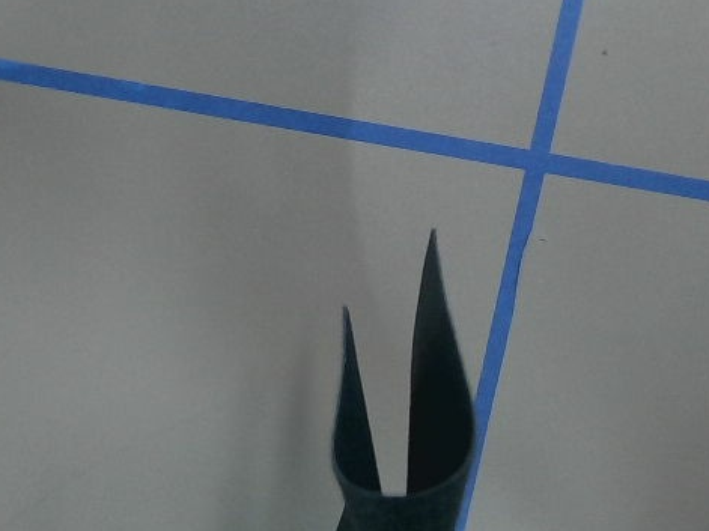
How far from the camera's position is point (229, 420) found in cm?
36.9

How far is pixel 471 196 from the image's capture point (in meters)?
0.349

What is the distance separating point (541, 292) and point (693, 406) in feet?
0.343

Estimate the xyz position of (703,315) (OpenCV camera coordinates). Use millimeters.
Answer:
(181, 26, 362)

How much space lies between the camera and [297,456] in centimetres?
37.3

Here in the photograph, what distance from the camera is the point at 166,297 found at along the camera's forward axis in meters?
0.357

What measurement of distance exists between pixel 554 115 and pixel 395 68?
0.268ft

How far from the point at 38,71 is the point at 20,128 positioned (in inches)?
1.16

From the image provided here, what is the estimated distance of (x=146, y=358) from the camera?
0.363 m

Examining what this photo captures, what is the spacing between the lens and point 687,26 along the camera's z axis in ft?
1.103

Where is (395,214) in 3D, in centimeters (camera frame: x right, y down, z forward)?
(2.0, -2.6, 35.0)

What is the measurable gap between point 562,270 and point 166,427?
0.224 m

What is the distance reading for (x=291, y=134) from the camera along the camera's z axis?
1.125ft

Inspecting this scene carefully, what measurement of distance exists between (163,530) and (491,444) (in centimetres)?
18.6

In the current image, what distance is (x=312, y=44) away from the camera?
335mm

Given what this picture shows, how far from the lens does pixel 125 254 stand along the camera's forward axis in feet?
1.157

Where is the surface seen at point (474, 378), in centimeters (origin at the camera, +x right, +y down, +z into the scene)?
(6.3, 6.0, 36.7)

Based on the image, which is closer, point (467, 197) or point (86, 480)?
point (467, 197)

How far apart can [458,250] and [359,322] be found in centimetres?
6.3

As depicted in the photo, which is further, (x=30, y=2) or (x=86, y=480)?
(x=86, y=480)
